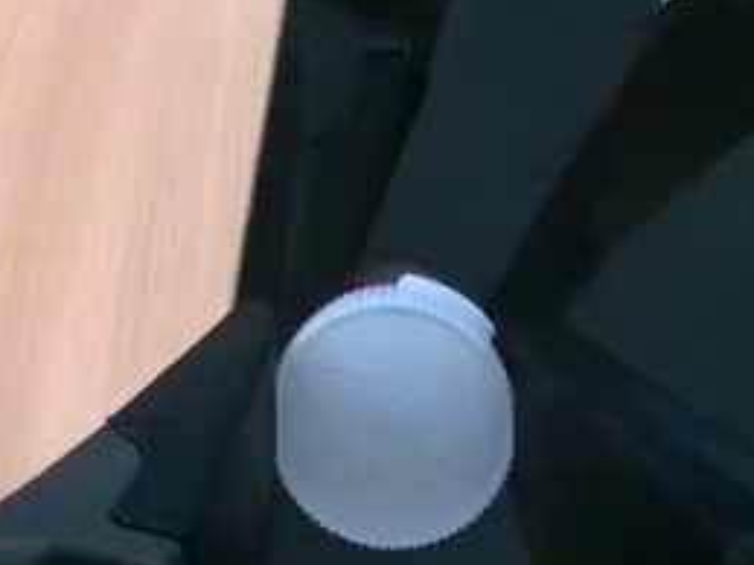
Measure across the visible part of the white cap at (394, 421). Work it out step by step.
True span ≈ 2.6 cm
Endpoints: (394, 283), (394, 548)
Apparent span = 548 − 283 = 265 px
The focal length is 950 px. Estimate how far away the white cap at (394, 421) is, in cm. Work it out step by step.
Depth = focal length × true span ÷ apparent span = 950 × 2.6 ÷ 265 = 9.3 cm
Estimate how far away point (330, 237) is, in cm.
12.9
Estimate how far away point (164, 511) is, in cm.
6.3
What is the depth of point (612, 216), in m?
0.122
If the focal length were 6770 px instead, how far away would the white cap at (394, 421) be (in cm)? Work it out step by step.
Depth = focal length × true span ÷ apparent span = 6770 × 2.6 ÷ 265 = 66.4 cm
